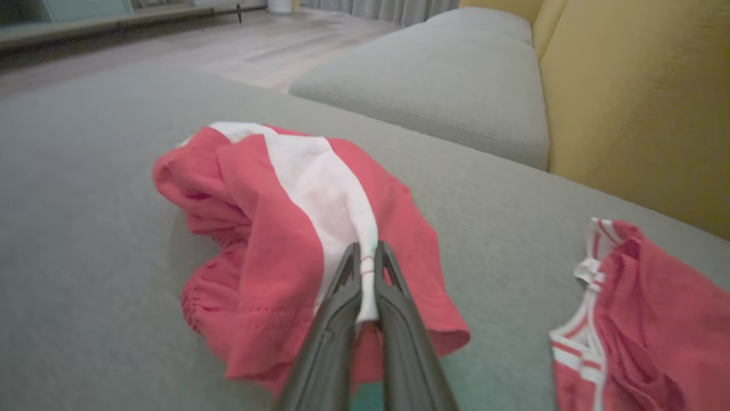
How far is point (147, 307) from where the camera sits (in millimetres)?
167

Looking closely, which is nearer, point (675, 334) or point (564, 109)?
point (675, 334)

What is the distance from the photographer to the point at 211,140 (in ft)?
0.567

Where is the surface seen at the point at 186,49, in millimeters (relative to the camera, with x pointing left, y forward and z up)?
(1148, 1758, 1148)

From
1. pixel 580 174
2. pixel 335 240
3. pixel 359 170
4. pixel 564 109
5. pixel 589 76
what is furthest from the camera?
pixel 564 109

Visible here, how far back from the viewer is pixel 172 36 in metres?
1.949

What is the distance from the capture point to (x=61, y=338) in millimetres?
153

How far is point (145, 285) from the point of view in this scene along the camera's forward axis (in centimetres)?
17.6

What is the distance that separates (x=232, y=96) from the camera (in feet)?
1.302

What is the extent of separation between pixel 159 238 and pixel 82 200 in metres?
0.090

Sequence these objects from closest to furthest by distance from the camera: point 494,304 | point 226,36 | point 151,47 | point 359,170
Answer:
point 359,170
point 494,304
point 151,47
point 226,36

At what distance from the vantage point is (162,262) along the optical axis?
7.34 inches

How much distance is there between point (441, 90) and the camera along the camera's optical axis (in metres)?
0.556

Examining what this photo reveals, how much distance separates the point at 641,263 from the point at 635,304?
26 millimetres

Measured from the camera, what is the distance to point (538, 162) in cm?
50.6

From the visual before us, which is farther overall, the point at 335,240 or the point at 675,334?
the point at 675,334

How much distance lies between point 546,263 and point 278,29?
2.927m

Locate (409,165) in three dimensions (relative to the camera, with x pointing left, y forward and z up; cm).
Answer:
(-4.7, 29.8, 6.7)

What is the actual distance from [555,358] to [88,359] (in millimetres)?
263

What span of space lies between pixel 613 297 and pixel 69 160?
0.457 meters

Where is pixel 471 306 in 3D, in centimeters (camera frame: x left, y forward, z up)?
(-6.9, 18.2, -5.1)

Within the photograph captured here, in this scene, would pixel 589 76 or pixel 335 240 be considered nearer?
pixel 335 240

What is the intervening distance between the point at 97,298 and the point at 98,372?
48 millimetres
